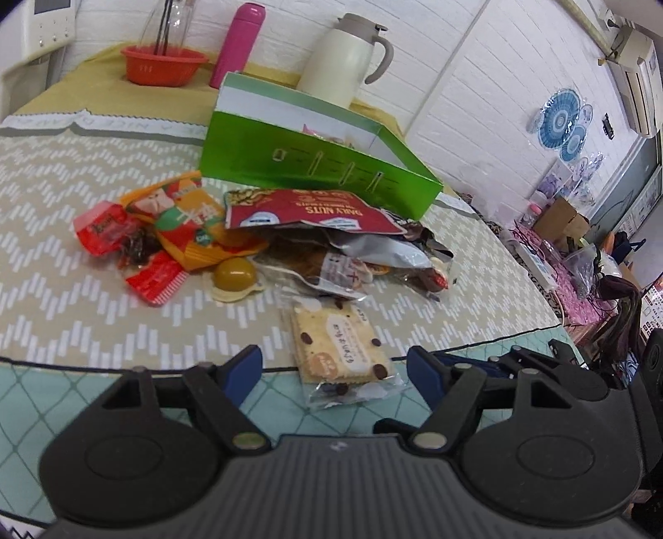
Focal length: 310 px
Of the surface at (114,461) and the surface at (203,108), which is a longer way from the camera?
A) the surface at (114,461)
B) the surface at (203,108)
B) the surface at (203,108)

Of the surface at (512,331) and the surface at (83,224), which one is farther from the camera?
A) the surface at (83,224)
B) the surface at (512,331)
B) the surface at (512,331)

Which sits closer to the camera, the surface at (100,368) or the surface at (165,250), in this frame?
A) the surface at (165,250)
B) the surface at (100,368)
B) the surface at (100,368)

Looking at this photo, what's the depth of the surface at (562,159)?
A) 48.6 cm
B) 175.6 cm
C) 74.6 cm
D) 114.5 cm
D) 114.5 cm

